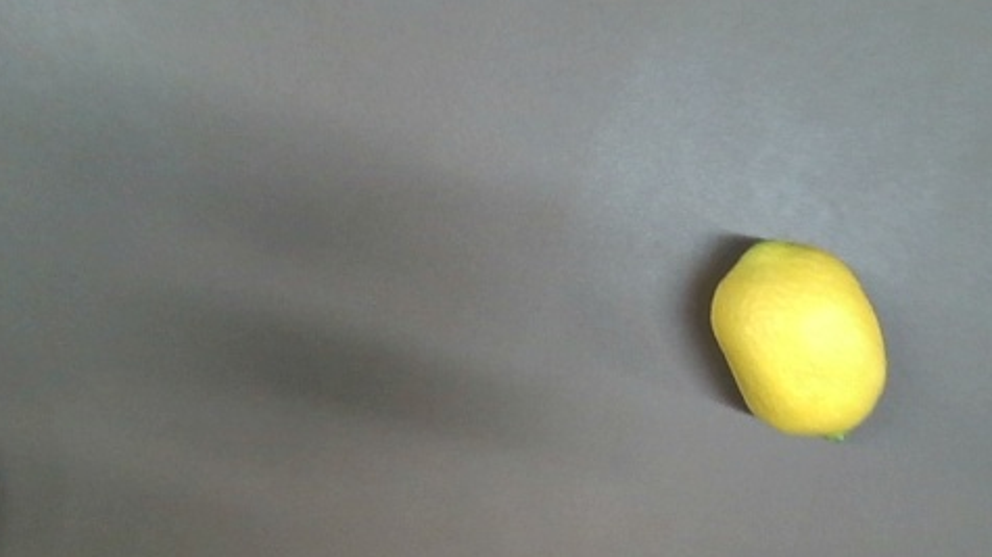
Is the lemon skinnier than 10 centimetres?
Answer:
Yes.
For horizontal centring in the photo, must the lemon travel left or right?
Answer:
left
